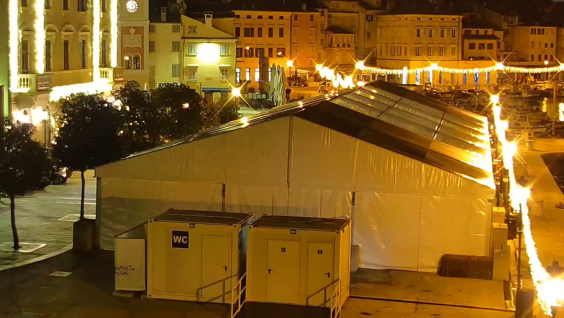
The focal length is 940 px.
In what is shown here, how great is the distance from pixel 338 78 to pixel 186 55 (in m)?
21.0

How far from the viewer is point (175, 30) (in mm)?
72169

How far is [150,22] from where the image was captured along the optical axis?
71.9 m

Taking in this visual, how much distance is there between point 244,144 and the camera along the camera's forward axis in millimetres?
19437

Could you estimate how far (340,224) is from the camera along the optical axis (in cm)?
1615

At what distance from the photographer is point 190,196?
19776 mm

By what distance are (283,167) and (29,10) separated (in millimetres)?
20888

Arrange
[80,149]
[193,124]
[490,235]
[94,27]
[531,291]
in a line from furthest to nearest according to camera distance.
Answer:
[94,27] → [193,124] → [80,149] → [490,235] → [531,291]

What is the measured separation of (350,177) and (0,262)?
7.74m

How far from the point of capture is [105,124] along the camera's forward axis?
25123 mm

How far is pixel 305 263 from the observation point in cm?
1559

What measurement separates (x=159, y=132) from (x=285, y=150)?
37.7 feet

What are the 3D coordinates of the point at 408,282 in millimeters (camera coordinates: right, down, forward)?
(2447, 2373, 18161)

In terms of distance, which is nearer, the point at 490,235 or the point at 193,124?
the point at 490,235

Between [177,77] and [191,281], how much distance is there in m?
57.5

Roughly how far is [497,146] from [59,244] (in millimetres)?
18452

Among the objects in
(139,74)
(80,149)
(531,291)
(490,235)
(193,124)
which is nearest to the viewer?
(531,291)

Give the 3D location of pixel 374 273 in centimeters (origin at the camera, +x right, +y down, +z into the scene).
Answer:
(185, 228, 1879)

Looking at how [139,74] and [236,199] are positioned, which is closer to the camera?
[236,199]

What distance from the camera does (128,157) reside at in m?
20.0

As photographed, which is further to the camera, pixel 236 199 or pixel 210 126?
pixel 210 126

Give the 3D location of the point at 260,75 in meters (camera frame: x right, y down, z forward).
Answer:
(-1.08, -4.19, 47.46)

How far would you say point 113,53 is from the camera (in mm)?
45932
